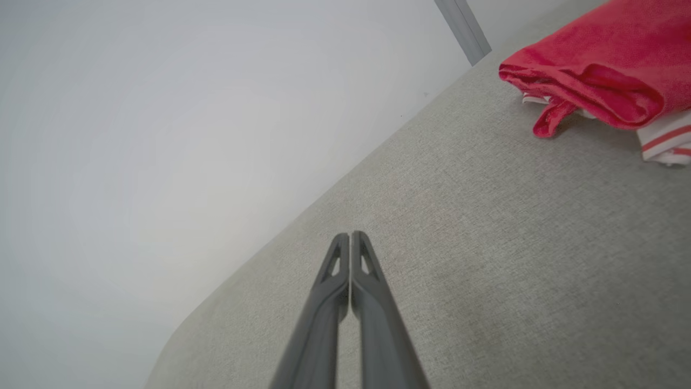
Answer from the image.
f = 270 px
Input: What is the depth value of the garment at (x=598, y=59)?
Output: 16.3 cm.
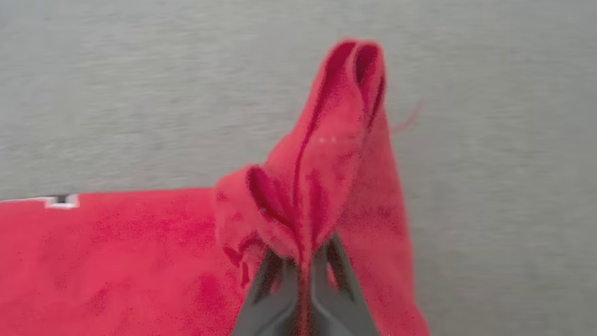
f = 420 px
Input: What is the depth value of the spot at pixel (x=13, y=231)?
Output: 17.3 cm.
